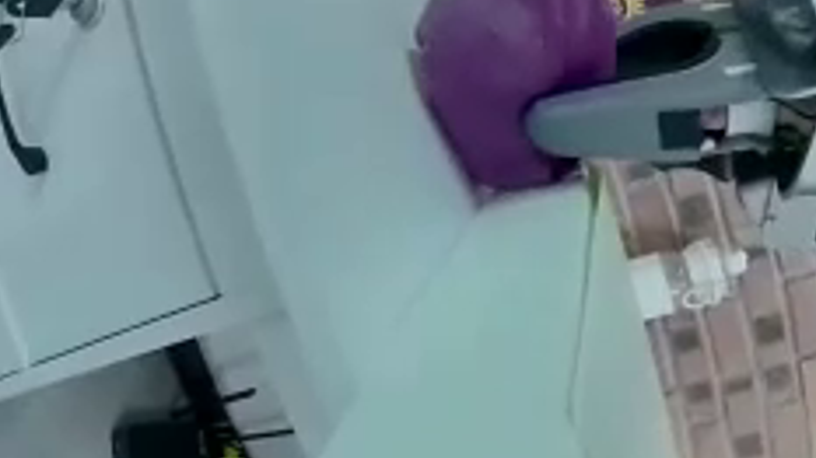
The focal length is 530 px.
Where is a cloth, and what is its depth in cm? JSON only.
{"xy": [502, 54], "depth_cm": 21.4}
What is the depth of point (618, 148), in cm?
21.4
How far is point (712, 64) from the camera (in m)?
0.186
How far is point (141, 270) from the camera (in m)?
0.223
